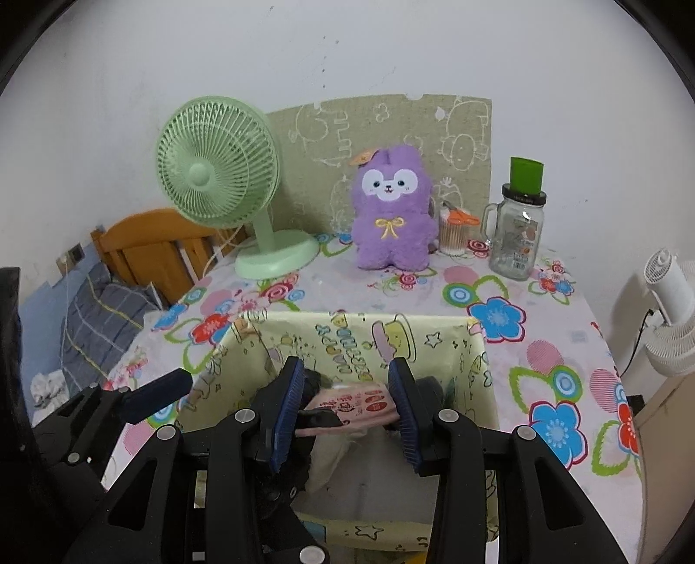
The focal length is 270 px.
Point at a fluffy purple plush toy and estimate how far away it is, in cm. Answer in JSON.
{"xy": [393, 215], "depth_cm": 38.9}
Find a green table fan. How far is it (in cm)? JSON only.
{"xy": [217, 169], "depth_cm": 30.2}
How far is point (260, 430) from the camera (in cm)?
7.4
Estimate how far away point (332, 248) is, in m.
0.517
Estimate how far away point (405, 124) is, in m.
0.399
